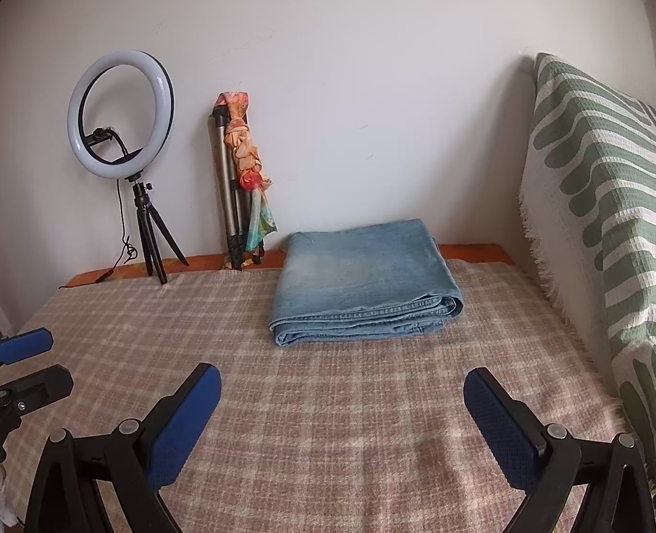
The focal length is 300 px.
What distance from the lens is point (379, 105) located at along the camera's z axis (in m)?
0.461

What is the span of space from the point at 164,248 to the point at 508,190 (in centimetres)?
76.1

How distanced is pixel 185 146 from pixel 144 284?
29.7cm

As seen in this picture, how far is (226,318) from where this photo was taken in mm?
423

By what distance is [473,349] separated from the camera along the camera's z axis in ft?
1.048

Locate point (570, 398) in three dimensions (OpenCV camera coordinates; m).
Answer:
(0.274, 0.148, 0.224)

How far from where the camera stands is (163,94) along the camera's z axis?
38.0 cm

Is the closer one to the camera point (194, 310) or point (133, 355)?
point (133, 355)

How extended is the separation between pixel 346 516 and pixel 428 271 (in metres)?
0.332

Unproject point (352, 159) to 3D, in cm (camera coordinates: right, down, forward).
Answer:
(4.3, -19.6, 51.4)

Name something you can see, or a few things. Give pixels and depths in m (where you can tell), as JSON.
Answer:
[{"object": "checked bedspread", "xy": [337, 402], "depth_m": 0.283}, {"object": "orange scarf", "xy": [241, 178], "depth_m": 0.470}, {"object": "green-patterned pillow", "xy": [624, 245]}, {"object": "small tripod", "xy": [143, 197], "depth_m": 0.489}]

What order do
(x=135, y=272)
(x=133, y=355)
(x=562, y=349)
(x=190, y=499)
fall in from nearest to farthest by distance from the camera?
(x=190, y=499)
(x=562, y=349)
(x=133, y=355)
(x=135, y=272)

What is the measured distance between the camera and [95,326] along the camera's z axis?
16.70 inches

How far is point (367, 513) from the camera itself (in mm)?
177

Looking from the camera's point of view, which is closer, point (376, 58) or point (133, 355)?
point (133, 355)

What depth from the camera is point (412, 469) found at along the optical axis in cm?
20.8

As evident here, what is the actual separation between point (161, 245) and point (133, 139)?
0.829 ft

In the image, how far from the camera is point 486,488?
172 millimetres
